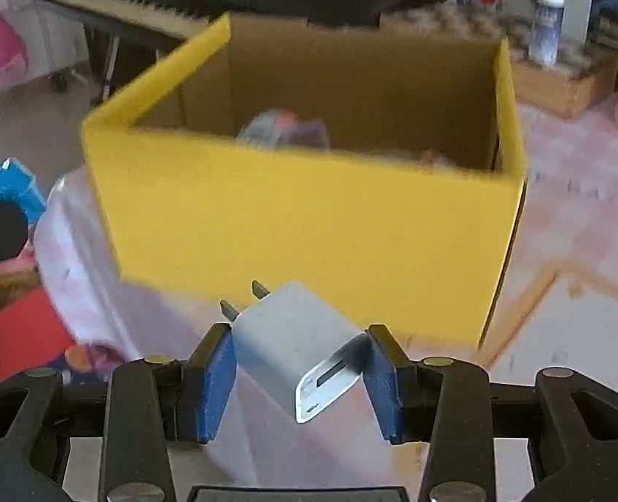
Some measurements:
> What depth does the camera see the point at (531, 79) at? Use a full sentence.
The camera's distance to the point at (531, 79) comes out to 21.3 in.
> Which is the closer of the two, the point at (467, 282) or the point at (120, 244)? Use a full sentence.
The point at (467, 282) and the point at (120, 244) differ in depth, and the closer of them is the point at (467, 282).
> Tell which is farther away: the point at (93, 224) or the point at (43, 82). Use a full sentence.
Comparing how far the point at (93, 224) and the point at (43, 82) are from the camera, the farther is the point at (43, 82).
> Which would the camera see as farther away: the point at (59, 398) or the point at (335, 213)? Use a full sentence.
Depth comparison of the point at (59, 398) and the point at (335, 213): the farther is the point at (335, 213).
